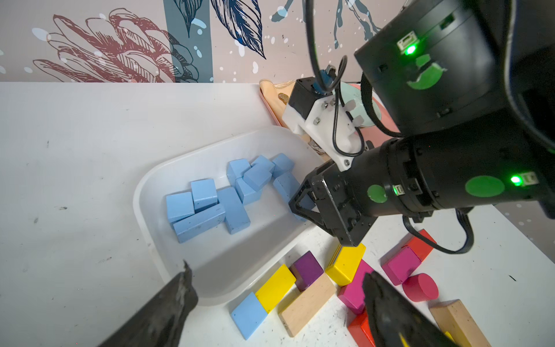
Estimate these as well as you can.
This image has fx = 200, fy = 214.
In pixel coordinates with the origin at the top-left and y increasing downward, which has the larger y value: the blue cube near column 203, row 188 or the yellow block near column 274, row 289?
the yellow block

Treating the image as a 2D array with row 0 at the bottom, is the blue cube near column 203, row 188 in a lower-numbered row than the blue building block near column 249, row 315?
no

